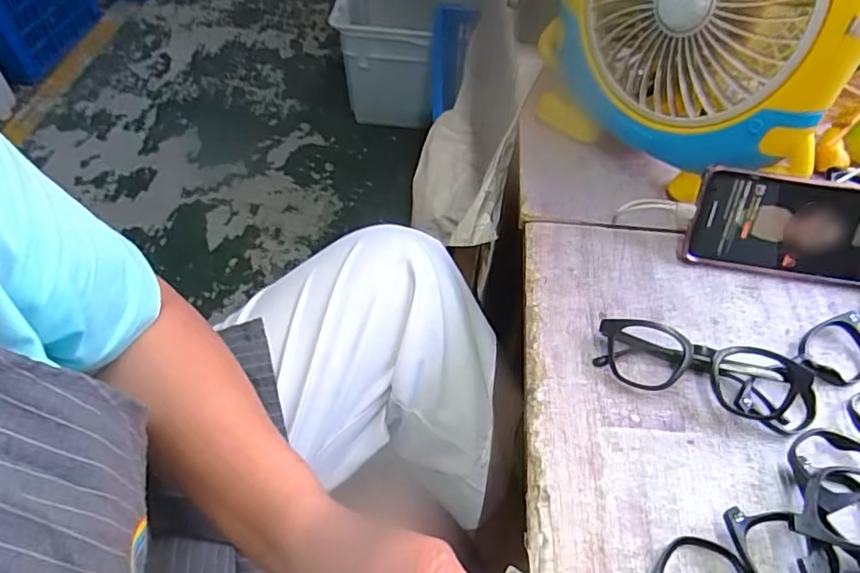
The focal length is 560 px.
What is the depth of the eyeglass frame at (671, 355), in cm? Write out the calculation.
Endpoints: (600, 334), (816, 402)
True size: about 15.6 cm
Apparent size = sqrt((816 - 600)^2 + (402 - 334)^2) = 226 px
Distance from the camera = focal length * true size / apparent size = 560 * 15.6 / 226 = 38.7 cm
